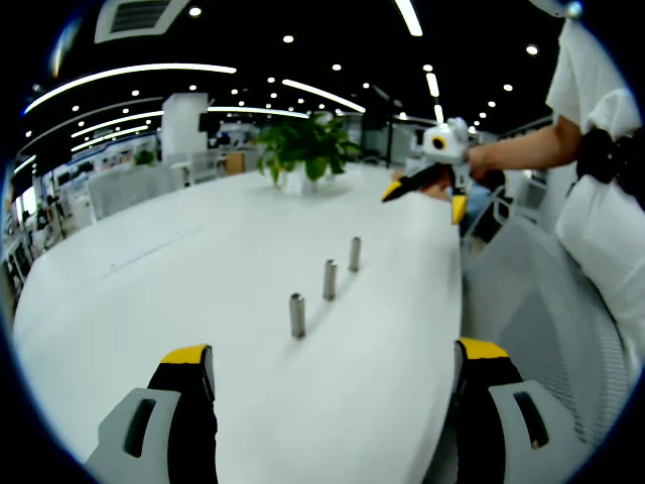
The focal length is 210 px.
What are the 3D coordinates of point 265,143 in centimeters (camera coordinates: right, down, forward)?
(-25.3, -39.9, 73.8)

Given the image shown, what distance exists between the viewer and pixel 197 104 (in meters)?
3.665

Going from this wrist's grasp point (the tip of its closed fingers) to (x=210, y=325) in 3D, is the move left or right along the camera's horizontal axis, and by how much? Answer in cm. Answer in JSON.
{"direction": "left", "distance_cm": 15.1}

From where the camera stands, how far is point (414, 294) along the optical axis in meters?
0.299

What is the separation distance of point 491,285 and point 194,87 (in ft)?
20.232

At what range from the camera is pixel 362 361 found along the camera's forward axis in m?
0.199

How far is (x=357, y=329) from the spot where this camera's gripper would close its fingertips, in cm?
13.3

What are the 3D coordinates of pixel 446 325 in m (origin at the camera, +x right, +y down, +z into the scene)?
(0.155, 0.105, 0.241)

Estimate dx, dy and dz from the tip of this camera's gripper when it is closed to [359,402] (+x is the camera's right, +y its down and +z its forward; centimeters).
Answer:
(2.2, 8.4, 4.0)

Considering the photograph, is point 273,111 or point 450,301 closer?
point 450,301

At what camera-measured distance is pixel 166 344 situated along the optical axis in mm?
177

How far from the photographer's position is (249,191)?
2.622ft

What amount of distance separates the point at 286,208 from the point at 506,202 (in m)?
2.200

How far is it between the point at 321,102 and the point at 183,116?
375.4 centimetres

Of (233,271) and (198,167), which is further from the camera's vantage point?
(198,167)

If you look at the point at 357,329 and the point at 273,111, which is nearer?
the point at 357,329

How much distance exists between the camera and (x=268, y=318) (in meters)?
0.245

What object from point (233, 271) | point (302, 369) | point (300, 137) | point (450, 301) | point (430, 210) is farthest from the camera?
point (430, 210)

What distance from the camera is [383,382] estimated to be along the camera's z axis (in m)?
0.175

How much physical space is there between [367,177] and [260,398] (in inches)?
47.78

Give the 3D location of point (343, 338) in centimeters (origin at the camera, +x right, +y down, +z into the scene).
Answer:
(1.4, 10.4, 22.7)

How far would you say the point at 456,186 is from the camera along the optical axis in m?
0.316

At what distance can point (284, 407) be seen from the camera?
14.6 centimetres

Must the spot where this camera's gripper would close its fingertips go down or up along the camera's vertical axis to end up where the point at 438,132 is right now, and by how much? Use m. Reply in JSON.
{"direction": "up", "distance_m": 0.241}

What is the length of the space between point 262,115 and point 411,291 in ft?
21.370

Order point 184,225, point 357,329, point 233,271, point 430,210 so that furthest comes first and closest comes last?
point 430,210 > point 184,225 > point 233,271 > point 357,329

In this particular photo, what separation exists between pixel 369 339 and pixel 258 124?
21.453ft
